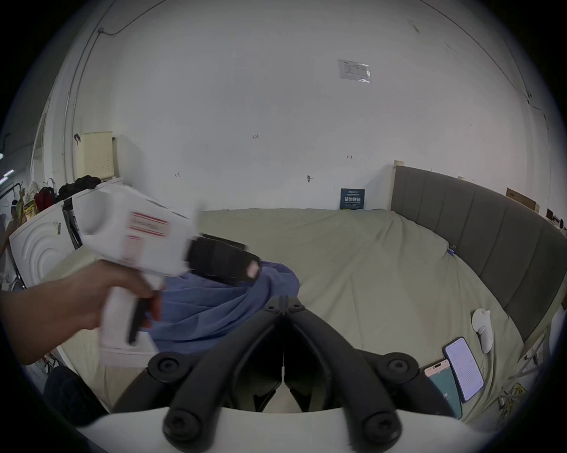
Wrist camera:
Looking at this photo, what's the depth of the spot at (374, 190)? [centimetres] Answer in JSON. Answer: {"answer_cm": 106.2}
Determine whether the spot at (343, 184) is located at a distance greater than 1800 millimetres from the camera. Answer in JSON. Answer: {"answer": false}
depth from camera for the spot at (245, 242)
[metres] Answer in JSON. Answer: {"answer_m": 0.646}
